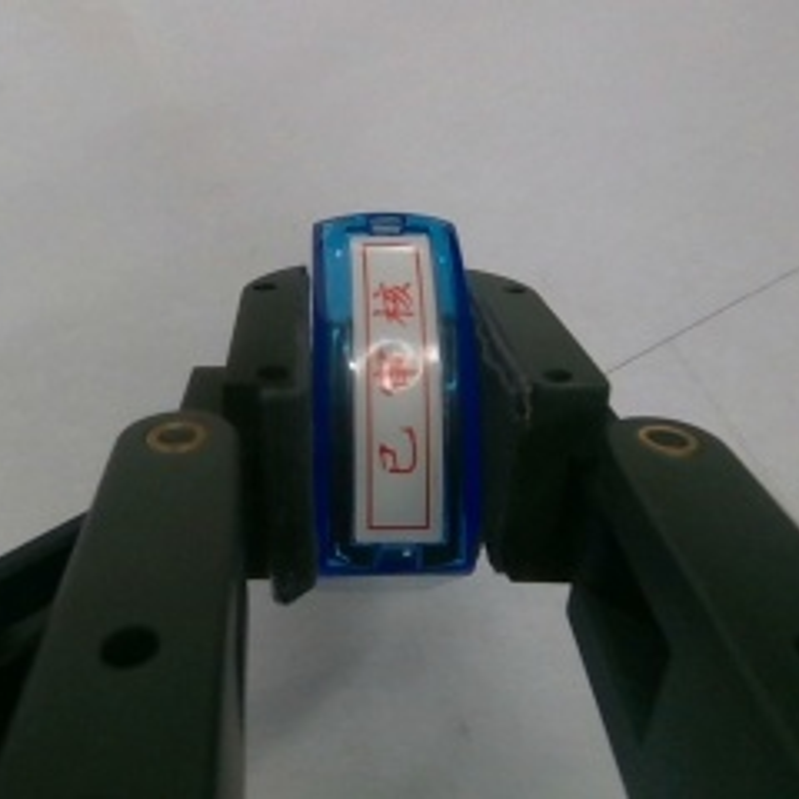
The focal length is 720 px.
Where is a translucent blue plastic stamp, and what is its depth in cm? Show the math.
Location: (394, 331)
Edges: (396, 214), (396, 570)
Apparent size = 570 - 214 = 356 px
Physical size: about 5.5 cm
Distance from the camera = focal length * physical size / apparent size = 720 * 5.5 / 356 = 11.1 cm
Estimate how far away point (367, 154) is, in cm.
18.8
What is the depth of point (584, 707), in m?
0.148
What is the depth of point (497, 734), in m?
0.145
